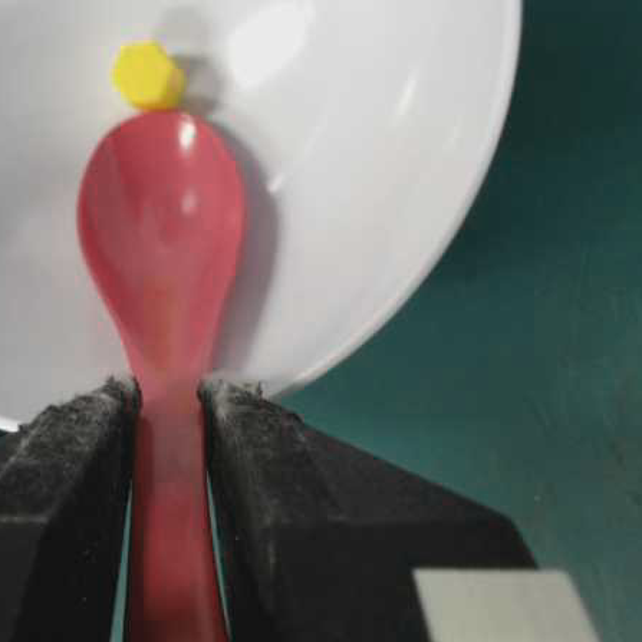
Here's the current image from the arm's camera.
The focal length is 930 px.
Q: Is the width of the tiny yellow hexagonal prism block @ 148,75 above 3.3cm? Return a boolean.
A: false
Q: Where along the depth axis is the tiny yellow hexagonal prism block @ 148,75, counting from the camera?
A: 0.201m.
